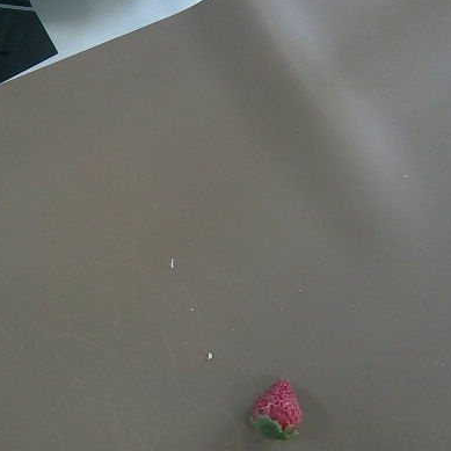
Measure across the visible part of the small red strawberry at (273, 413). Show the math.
Physical span ~ 3.3 cm
Opposite edges: (252, 424), (298, 402)
Span in the image = sqrt((298 - 252)**2 + (424 - 402)**2) = 51 px
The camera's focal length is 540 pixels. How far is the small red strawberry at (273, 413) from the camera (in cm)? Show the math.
Depth = focal length * physical span / span in the image = 540 * 3.3 / 51 = 34.9 cm
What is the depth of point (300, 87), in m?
0.441
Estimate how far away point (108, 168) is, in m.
0.433
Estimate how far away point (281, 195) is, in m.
0.415
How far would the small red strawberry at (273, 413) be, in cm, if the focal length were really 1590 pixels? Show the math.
Depth = focal length * physical span / span in the image = 1590 * 3.3 / 51 = 102.9 cm
